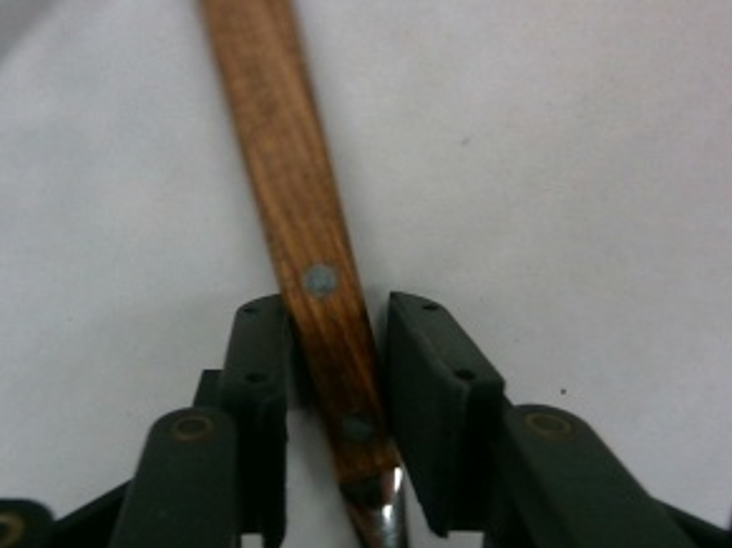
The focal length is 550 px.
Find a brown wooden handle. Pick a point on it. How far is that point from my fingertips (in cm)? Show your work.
Where the fingertips would meet: at (338, 338), depth ≈ 11.4 cm
Brown wooden handle: at (288, 162), depth ≈ 8.8 cm
Ahead = object depth - fingertip depth = 8.8 - 11.4 = -2.6 cm
Right of the fingertips ≈ -1.0 cm
Down from the fingertips ≈ -3.0 cm
Total distance = √(ahead² + right² + down²) = √((-2.6)² + (-1.0)² + (-3.0)²) = 4.1 cm
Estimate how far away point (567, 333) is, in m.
0.110
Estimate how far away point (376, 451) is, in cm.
9.0
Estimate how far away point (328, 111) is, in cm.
10.6
